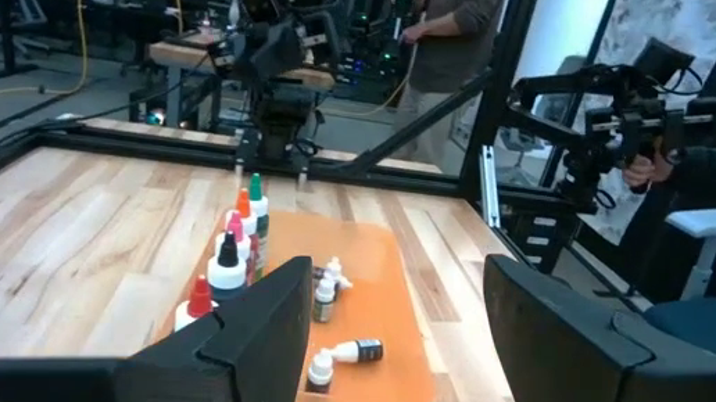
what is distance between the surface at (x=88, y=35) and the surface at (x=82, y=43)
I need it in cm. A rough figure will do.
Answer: ~10 centimetres
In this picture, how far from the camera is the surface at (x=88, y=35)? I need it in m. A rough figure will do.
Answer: ~4.11 metres
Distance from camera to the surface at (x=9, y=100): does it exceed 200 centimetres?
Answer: yep
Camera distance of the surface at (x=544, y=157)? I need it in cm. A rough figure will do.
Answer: ~351 centimetres
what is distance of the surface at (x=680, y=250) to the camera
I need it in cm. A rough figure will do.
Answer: ~214 centimetres
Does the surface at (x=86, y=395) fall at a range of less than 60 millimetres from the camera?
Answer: yep
